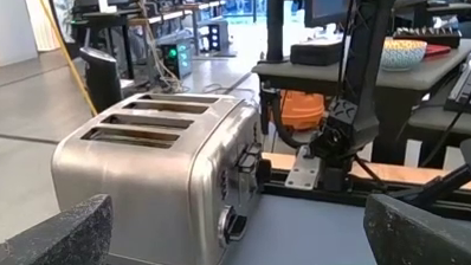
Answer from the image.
range to the toaster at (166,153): 47.2 cm.
the toaster left-right relation to gripper: Left.
